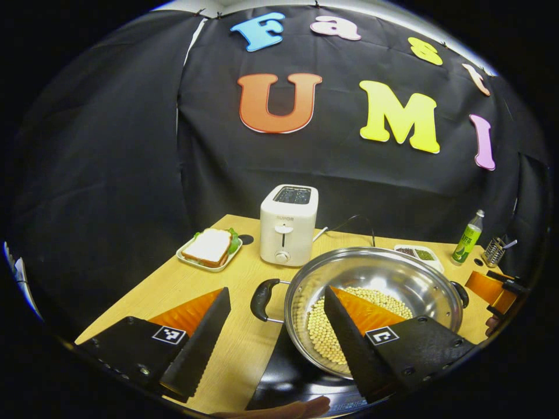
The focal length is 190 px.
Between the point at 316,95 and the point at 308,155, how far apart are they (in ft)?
0.866

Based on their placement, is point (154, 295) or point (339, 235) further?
point (339, 235)

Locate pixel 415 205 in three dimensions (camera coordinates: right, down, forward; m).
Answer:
(0.521, -0.022, 0.577)

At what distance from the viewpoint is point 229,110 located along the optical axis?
58.3 centimetres

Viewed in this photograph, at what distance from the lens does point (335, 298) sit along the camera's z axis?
0.381ft

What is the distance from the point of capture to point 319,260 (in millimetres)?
264

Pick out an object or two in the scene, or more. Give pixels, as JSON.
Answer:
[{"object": "induction cooktop", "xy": [290, 381]}, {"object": "pot", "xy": [374, 299]}]

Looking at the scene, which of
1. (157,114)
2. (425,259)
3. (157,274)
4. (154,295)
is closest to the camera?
(154,295)

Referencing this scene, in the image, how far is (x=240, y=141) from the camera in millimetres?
623

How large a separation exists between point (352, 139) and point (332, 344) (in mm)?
658

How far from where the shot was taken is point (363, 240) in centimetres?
53.8

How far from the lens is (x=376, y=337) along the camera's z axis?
0.058 meters

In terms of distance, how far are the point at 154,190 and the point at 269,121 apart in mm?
501

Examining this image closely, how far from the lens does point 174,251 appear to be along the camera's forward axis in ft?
2.197

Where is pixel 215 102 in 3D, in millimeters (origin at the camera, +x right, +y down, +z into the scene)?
(-245, -464, 572)

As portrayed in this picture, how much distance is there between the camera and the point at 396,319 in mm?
75

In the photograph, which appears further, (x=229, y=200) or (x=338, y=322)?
(x=229, y=200)

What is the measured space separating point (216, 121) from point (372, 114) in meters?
0.571
